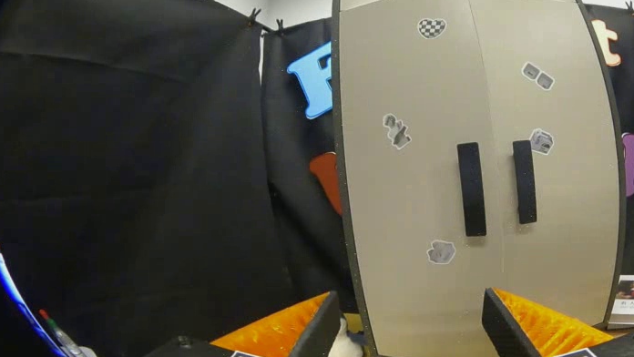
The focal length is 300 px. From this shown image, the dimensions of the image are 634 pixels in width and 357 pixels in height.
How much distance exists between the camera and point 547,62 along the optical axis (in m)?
0.333

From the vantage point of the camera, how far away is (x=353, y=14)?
0.507 meters

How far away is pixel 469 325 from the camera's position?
0.406 metres

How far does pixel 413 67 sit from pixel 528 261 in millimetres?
417

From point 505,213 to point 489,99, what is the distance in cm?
19.9

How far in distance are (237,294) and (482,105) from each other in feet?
3.688

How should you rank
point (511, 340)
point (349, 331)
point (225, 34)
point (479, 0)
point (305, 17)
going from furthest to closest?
point (305, 17)
point (225, 34)
point (349, 331)
point (479, 0)
point (511, 340)

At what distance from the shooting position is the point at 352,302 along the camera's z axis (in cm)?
132.8

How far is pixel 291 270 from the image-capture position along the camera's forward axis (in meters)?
1.398

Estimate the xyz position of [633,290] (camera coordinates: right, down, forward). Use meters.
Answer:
(0.790, 0.378, 0.377)

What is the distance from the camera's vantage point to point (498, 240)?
14.45 inches

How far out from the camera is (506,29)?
0.346 metres

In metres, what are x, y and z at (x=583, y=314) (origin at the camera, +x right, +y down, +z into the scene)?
(0.492, 0.335, 0.345)

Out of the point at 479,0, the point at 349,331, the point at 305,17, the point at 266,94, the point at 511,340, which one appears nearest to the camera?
the point at 511,340

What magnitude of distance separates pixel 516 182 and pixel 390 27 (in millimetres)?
372

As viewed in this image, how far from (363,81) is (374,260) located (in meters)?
0.363

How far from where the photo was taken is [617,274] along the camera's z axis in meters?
0.312

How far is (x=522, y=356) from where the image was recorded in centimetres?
6.7

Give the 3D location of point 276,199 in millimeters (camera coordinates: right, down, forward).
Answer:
(-193, 111, 1365)

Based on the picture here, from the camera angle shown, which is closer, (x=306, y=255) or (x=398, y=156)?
(x=398, y=156)

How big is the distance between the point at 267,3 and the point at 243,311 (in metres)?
2.198

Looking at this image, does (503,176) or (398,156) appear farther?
(398,156)
